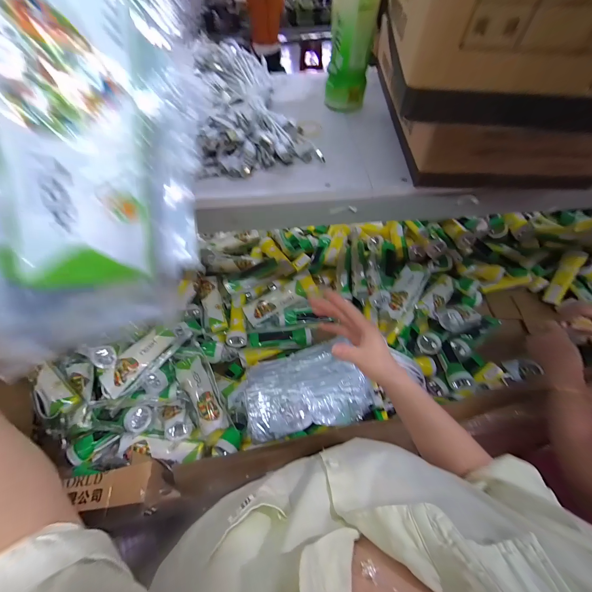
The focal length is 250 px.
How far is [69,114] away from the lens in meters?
0.143

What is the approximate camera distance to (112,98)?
0.487ft

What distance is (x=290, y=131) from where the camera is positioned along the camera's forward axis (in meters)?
0.349

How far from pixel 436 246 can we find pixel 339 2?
55.0cm

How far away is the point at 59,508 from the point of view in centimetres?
23.1

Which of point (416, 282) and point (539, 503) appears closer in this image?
point (539, 503)

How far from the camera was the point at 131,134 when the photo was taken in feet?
0.520

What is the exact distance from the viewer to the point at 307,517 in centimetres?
22.7

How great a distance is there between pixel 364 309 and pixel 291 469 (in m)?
0.487

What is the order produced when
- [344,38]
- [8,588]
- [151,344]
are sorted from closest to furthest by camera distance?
1. [8,588]
2. [344,38]
3. [151,344]

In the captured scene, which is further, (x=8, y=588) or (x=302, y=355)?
(x=302, y=355)

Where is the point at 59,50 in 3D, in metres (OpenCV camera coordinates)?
(-0.128, -0.133, 0.135)

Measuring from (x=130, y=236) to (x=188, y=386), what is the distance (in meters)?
0.465

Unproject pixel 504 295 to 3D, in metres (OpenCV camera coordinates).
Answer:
(0.656, -0.001, 0.789)

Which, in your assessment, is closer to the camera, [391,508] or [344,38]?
[391,508]

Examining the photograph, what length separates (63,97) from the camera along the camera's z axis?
0.140 m

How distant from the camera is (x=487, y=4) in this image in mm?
154

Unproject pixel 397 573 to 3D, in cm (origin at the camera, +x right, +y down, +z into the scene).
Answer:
(7.1, 19.3, 17.4)

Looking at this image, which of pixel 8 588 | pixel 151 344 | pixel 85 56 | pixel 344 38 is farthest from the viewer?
pixel 151 344

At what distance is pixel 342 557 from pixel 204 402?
42.9 centimetres

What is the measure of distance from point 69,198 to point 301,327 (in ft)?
1.895

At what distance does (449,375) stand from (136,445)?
2.396 ft

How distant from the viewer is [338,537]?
0.195 metres
